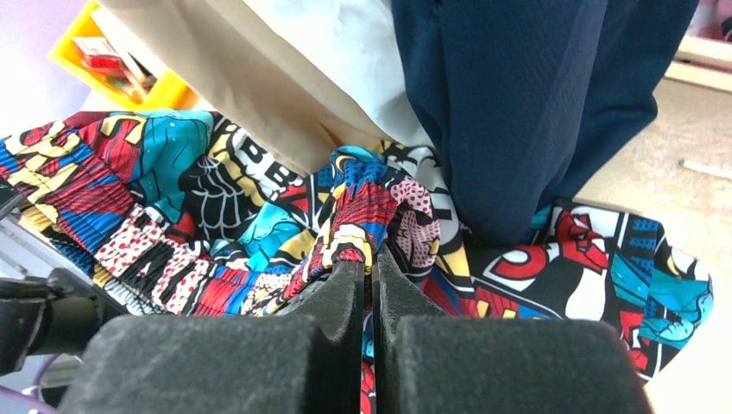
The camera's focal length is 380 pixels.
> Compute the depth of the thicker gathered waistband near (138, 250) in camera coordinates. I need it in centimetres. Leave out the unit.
22.4
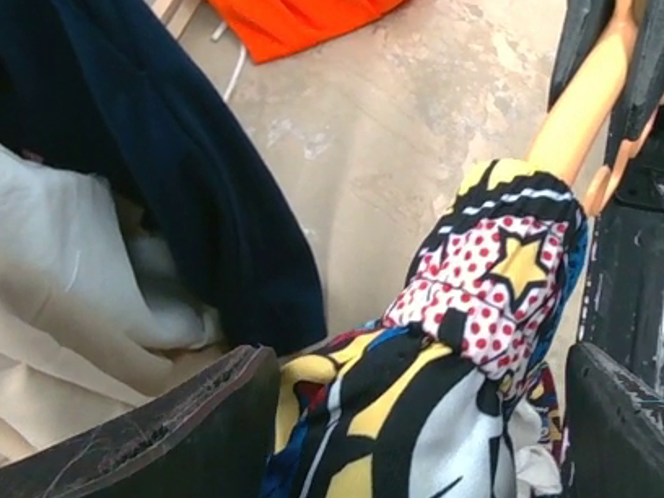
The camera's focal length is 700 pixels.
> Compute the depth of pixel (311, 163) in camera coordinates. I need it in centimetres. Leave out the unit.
61.2
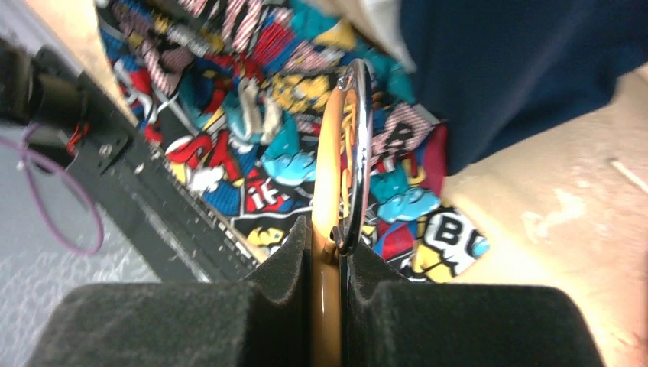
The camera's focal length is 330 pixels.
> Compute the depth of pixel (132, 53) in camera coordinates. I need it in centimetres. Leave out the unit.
27.0
